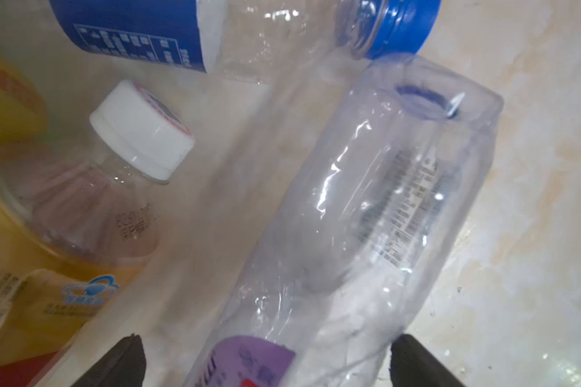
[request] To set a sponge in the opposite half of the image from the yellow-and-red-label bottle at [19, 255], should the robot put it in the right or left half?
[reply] right
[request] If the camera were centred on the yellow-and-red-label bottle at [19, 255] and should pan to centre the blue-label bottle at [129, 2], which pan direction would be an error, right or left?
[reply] left
